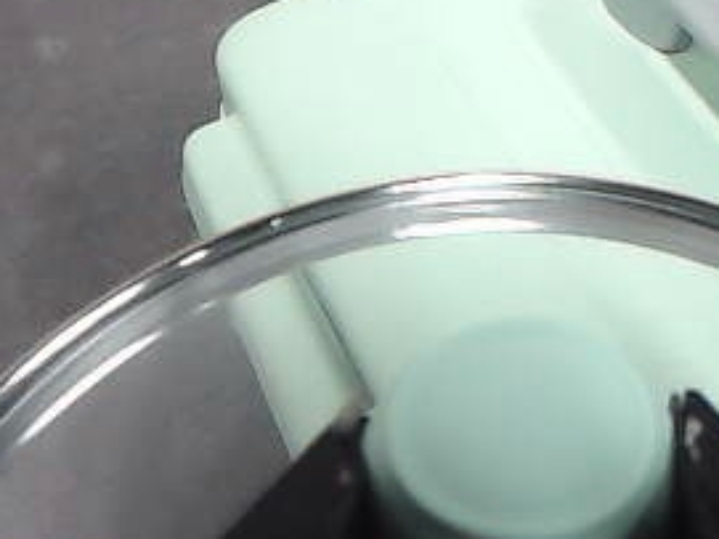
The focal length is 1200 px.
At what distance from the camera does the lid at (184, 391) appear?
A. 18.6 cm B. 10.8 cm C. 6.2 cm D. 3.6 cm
A. 18.6 cm
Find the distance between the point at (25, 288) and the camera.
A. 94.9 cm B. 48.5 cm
B. 48.5 cm
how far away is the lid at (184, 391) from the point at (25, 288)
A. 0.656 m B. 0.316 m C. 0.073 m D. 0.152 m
B. 0.316 m
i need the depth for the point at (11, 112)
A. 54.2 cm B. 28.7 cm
A. 54.2 cm
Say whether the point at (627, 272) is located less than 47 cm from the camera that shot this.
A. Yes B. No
A. Yes
